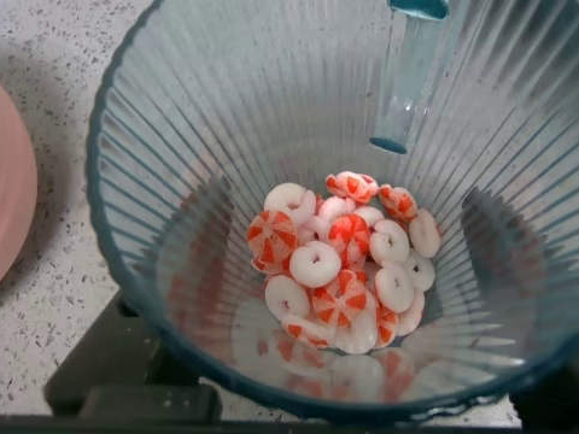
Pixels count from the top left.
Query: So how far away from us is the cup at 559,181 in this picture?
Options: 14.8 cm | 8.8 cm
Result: 8.8 cm
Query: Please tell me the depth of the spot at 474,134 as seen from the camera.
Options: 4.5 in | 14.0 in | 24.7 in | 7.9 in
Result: 4.5 in
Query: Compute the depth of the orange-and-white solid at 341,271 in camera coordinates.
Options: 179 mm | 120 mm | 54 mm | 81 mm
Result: 120 mm
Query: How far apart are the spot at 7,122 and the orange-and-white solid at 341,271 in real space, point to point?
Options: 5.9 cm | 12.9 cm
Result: 12.9 cm
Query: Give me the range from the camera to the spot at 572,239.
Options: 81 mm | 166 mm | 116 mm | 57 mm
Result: 81 mm
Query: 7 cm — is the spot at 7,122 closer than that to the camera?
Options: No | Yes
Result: No
